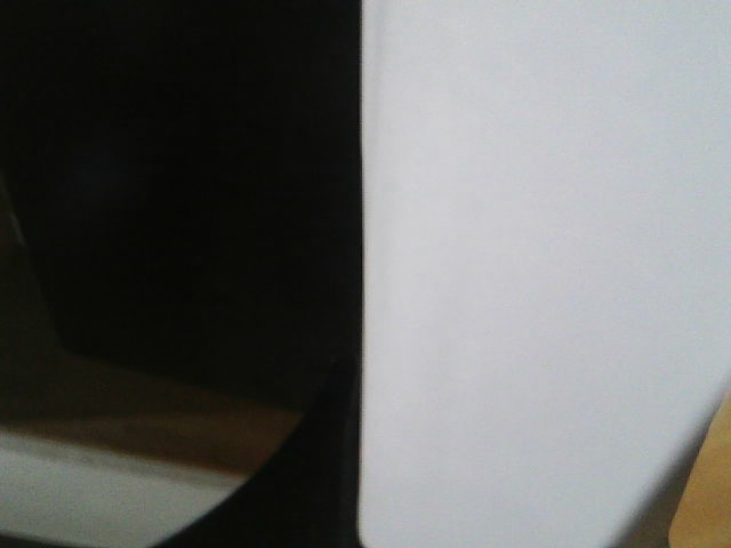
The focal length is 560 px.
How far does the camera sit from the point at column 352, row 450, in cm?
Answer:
10.1 cm.
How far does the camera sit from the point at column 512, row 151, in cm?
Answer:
35.6 cm.
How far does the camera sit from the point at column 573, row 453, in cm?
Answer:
51.0 cm.
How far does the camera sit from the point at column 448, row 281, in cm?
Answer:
42.1 cm.
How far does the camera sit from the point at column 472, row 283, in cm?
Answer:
41.9 cm.
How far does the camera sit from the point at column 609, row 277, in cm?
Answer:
39.5 cm.
